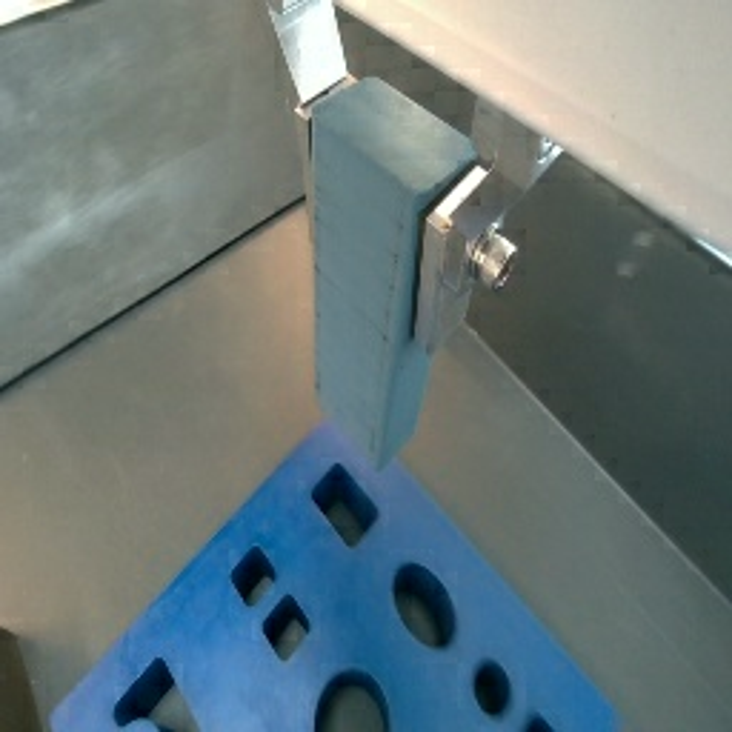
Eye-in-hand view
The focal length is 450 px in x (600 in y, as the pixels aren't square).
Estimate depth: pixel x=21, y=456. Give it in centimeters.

Close to 36.7 cm.

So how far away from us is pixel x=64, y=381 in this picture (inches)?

Pixel x=64, y=381 sits about 15.8 in away.

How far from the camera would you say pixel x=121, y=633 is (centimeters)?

Approximately 30.9 cm.

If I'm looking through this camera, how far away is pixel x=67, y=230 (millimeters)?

411 mm from the camera.

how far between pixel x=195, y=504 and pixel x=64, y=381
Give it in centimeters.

Roughly 16.2 cm in a straight line.

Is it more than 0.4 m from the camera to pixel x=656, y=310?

Nope

